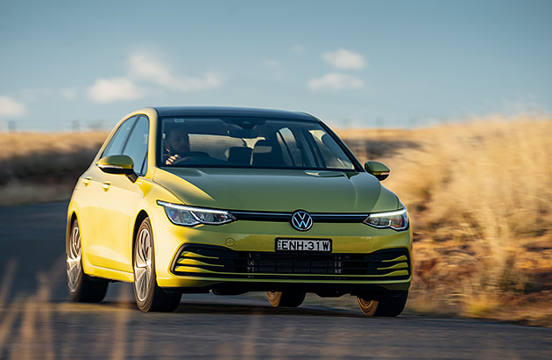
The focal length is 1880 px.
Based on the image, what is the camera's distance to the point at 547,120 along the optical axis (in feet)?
91.5

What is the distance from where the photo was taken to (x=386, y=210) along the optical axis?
14217mm

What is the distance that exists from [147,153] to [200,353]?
15.6 feet

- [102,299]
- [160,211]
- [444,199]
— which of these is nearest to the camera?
[160,211]

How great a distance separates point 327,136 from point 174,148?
5.68ft

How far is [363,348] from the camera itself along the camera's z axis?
37.4ft

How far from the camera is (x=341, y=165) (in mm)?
16150

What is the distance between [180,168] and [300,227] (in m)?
1.62

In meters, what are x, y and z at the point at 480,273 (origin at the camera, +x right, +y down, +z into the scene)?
(2.20, 1.00, 20.21)

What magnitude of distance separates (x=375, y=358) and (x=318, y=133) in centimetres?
3763

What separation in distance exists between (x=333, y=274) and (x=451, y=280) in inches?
287

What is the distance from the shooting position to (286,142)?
16353 mm

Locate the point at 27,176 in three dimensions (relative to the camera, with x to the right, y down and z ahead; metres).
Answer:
(-8.96, -0.14, 67.84)

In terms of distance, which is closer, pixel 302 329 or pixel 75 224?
pixel 302 329

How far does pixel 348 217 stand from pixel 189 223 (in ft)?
3.86

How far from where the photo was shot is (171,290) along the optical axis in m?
13.8

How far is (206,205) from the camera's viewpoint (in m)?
13.6

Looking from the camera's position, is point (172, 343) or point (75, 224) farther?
point (75, 224)

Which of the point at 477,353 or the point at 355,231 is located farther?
the point at 355,231

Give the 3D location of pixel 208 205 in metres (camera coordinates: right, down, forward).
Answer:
(-0.48, 0.19, 13.60)

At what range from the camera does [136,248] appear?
577 inches

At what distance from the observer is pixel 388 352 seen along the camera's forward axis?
11127mm

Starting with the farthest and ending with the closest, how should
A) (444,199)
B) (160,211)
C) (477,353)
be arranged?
1. (444,199)
2. (160,211)
3. (477,353)
